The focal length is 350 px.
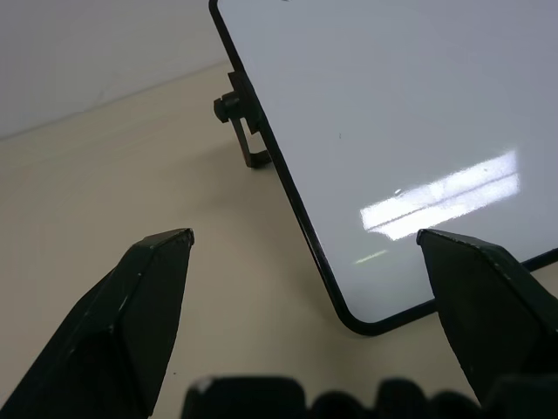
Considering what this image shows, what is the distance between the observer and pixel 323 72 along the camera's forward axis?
17.0cm

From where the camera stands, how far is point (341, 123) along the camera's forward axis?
163mm

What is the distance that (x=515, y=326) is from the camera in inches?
2.53

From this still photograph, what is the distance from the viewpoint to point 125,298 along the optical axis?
0.065 m

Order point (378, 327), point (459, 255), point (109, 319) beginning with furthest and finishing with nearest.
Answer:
point (378, 327) → point (459, 255) → point (109, 319)

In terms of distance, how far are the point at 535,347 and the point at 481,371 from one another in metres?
0.017

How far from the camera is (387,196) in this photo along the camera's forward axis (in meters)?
0.152

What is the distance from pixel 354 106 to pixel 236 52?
0.067 m

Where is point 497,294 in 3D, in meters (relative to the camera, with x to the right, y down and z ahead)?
(0.044, 0.017, 0.069)

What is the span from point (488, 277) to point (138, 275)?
0.236 ft

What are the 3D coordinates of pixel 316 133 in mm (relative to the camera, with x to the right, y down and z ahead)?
(18, -37, 162)

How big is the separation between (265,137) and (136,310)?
11.2 cm

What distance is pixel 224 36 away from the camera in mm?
180

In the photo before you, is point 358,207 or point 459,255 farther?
point 358,207

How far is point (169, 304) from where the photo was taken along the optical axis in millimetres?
83

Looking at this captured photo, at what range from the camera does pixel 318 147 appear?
0.524 feet

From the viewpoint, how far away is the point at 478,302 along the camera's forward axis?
0.245 feet

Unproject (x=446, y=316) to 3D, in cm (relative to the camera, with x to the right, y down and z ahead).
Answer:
(4.3, 2.7, 8.8)

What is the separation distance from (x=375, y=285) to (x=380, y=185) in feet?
0.146

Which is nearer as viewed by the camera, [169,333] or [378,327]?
[169,333]

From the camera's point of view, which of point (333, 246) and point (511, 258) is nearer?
point (511, 258)

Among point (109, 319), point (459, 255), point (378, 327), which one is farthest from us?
point (378, 327)
